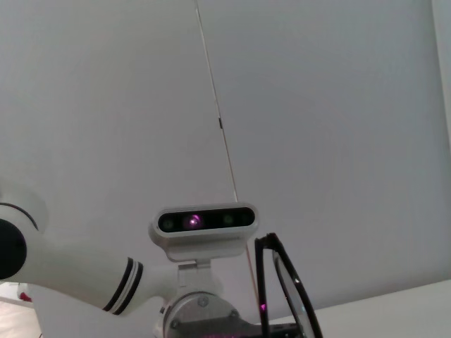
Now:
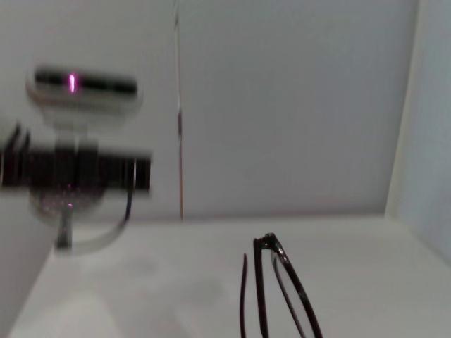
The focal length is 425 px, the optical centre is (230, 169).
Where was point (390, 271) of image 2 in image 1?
out of view
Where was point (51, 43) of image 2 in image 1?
[127, 161]
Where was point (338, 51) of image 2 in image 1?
[382, 112]
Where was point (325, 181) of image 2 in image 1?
[401, 237]
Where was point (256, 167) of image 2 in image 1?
[328, 236]
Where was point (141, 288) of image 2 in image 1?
out of view
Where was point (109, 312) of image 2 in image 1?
out of view
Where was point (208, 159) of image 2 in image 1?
[280, 236]
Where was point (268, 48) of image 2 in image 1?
[315, 125]
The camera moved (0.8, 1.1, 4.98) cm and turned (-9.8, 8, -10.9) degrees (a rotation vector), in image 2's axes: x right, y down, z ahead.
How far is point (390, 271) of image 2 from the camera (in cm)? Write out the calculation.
Same point in image 1: out of view, so can't triangulate
Depth by eye ≈ 67.8 cm
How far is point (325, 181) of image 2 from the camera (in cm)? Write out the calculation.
Same point in image 1: (401, 237)
Lens distortion: small
With the camera's turn undone = (401, 237) rotated by (9.8, -8, 10.9) degrees = (325, 186)
Disparity in y = 186 − 181 = 5 px, too small to triangulate
Depth by eye ≈ 82.0 cm
